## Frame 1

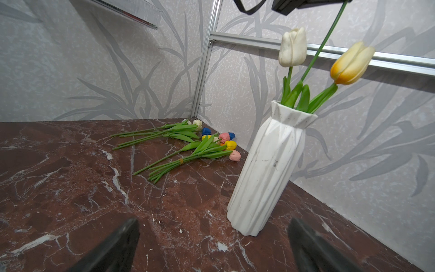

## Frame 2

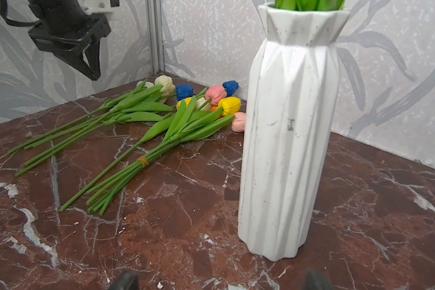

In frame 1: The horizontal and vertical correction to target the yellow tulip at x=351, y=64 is 0.179 m right and 0.078 m up.
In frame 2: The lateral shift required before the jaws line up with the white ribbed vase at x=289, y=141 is 0.064 m right.
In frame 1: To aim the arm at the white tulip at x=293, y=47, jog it 0.110 m right and 0.096 m up.
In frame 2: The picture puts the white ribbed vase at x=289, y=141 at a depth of 0.234 m.
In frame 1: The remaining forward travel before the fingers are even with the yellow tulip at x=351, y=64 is 0.149 m.
